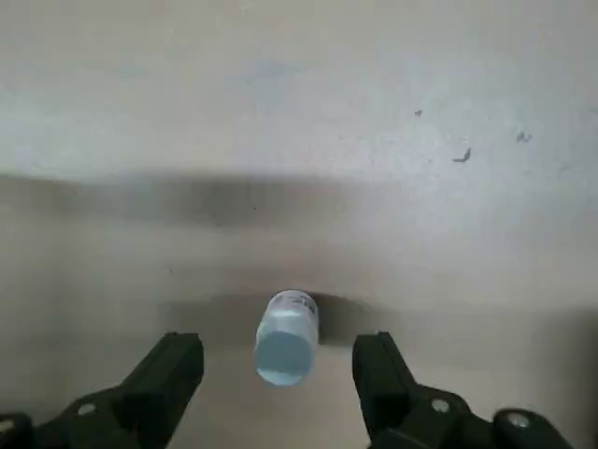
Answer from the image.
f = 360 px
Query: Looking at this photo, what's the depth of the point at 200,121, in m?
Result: Roughly 0.214 m
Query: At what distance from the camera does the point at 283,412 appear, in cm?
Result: Roughly 23.6 cm
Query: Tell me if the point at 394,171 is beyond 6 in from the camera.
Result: Yes
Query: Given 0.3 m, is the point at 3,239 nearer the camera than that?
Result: Yes
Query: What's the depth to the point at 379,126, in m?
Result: Roughly 0.210 m
